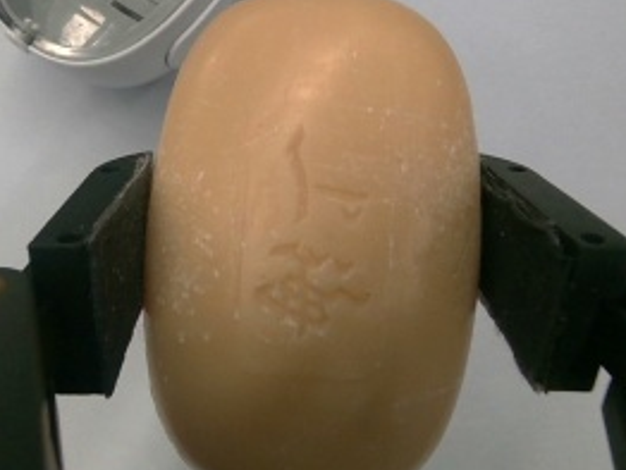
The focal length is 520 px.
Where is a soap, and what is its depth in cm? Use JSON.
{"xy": [311, 261], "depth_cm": 7.8}
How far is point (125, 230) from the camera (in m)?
0.086
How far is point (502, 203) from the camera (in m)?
0.089
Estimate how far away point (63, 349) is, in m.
0.076
